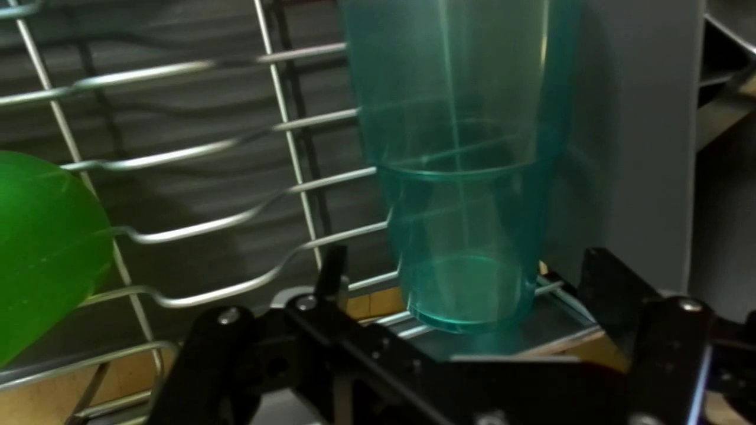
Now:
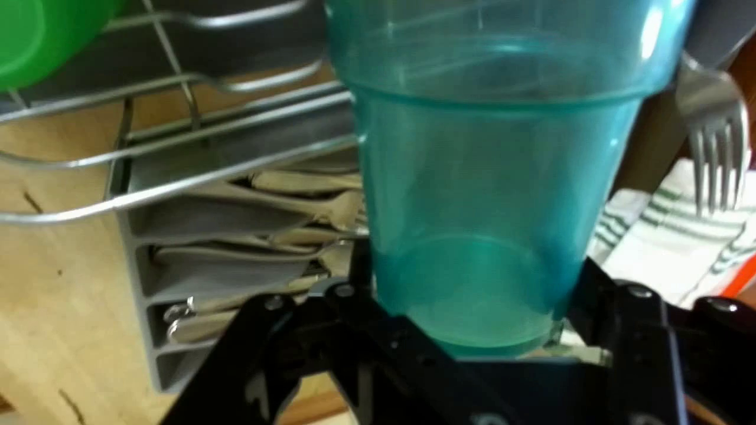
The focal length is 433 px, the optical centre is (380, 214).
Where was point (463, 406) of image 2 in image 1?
on the gripper
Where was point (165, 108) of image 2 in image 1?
[136, 372]
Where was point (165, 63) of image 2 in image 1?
[143, 328]
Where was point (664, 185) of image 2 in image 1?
out of view
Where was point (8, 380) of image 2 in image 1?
out of view
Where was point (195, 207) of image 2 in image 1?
out of view
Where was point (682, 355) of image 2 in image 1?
on the gripper
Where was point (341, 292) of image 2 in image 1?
on the gripper
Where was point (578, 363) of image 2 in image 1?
on the gripper
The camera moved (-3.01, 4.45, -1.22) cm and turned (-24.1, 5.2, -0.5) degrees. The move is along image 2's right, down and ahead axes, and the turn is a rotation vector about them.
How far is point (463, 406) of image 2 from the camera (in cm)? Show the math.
Same point in image 1: it moves with the camera, so can't triangulate
Depth ≈ 7.2 cm
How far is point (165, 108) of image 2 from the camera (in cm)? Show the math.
Same point in image 1: (136, 372)
Lens distortion: small
Without the rotation = (136, 372) rotated by (24.1, -5.2, 0.5) degrees = (97, 184)
Disparity in y = 184 - 108 = 76 px
Pixels from centre = 184 - 214 = -30 px
Depth = (focal length · move down - pixels from centre · move ahead) / disparity = (433 · 4.45 - (-30) · (-1.22)) / 76 = (1926.85 - 36.6) / 76 = 1890.25 / 76 = 24.9 cm
